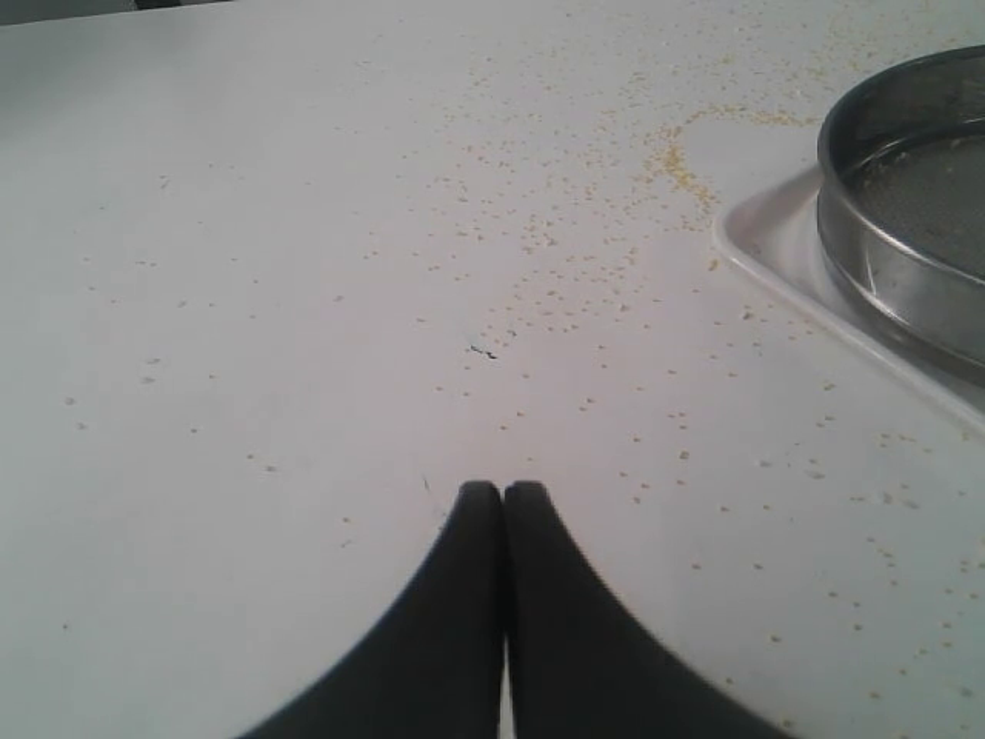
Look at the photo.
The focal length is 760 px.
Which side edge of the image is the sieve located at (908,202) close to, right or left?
right
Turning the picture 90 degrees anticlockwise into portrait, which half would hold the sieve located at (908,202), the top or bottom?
top
